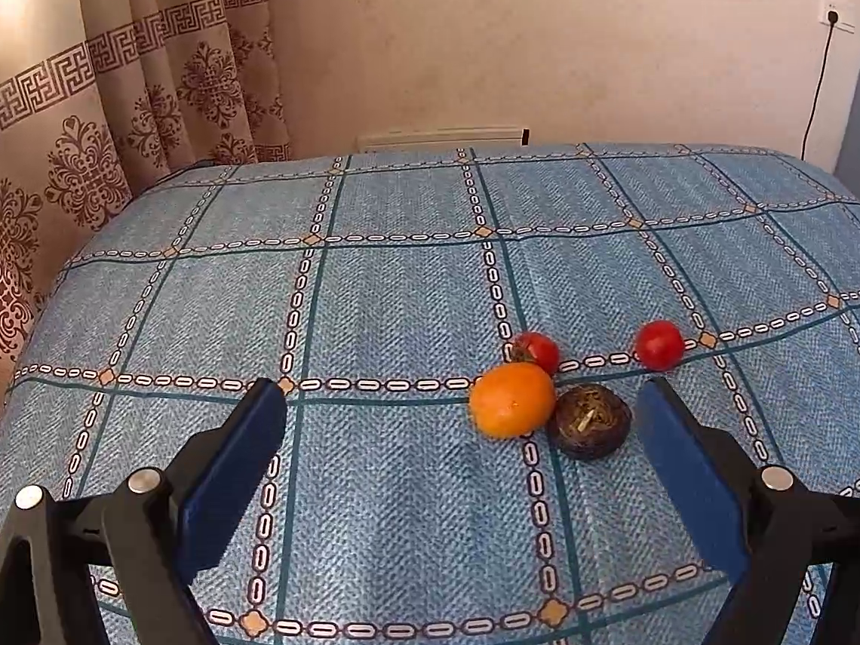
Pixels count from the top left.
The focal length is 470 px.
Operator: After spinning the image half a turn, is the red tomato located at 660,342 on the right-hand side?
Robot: no
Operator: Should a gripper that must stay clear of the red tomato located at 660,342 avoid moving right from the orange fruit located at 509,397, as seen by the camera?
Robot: yes
